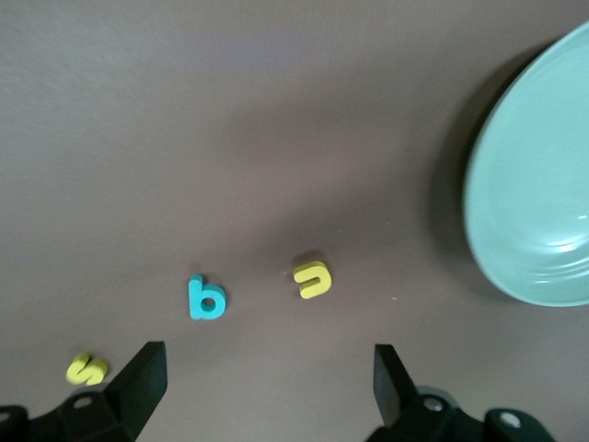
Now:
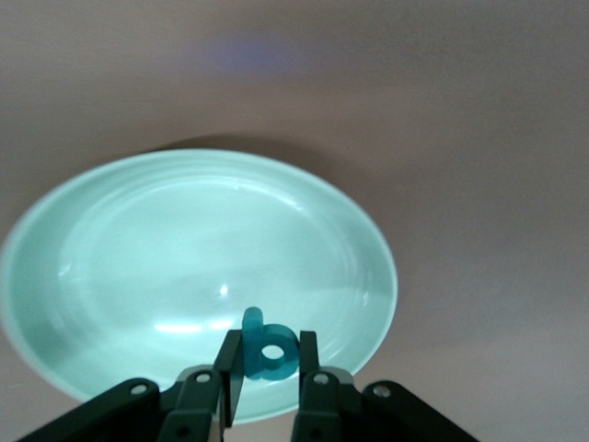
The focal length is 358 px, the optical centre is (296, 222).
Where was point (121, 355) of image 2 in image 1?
[502, 242]
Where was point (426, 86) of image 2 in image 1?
out of view
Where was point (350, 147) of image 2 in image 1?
out of view
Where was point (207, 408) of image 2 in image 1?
on the gripper
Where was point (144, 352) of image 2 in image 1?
[516, 238]
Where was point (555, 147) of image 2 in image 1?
out of view
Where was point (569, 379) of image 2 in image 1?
out of view
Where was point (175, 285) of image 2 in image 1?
[554, 161]
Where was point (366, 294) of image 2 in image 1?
out of view
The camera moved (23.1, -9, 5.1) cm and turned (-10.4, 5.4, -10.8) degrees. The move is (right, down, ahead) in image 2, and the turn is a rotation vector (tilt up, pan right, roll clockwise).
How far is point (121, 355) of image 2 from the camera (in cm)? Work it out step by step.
In image 1: (502, 242)
Lens distortion: small
With the camera's turn undone = (502, 242) rotated by (10.4, -5.4, 10.8) degrees = (458, 211)
Parallax in x = 458 − 121 = 337 px
Pixels from centre = 458 − 296 = 162 px
Depth = (focal length × move right − pixels from centre × move ahead) ÷ parallax = (358 × 23.1 − 162 × 5.1) ÷ 337 = (8269.8 − 826.2) ÷ 337 = 7443.6 ÷ 337 = 22.1 cm
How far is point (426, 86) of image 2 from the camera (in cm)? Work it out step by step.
In image 1: out of view, so can't triangulate
Depth by eye ≈ 16.0 cm
